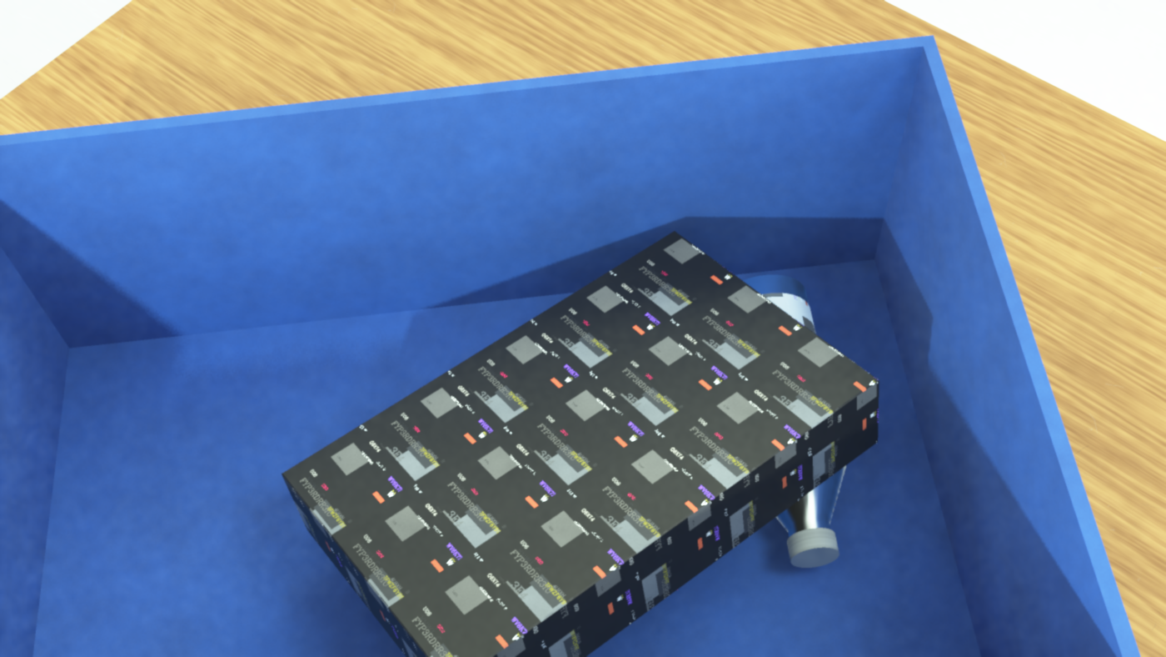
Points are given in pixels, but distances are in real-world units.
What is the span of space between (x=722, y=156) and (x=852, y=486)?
0.760ft

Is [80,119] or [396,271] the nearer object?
[396,271]

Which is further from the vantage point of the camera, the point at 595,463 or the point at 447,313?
the point at 447,313

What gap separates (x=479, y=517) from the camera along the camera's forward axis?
769mm

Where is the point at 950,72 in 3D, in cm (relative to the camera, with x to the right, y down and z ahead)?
(29.3, -20.3, 109.8)

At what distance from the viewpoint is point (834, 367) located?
81.2cm

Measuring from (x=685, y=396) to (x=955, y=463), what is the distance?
17.8 centimetres

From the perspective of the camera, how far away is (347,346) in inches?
38.56

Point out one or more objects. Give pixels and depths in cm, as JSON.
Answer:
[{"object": "box", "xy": [585, 462], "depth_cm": 78.7}]

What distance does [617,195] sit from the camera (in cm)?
90.7

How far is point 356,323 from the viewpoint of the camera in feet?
3.248

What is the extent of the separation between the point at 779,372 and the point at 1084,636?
233 millimetres

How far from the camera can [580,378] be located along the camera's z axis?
0.834m

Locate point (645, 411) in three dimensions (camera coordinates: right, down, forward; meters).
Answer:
(0.036, 0.049, 0.808)

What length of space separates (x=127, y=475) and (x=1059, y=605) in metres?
0.599

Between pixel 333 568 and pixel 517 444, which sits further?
pixel 333 568

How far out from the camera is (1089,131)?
1059 mm

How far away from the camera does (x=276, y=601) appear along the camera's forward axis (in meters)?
0.877
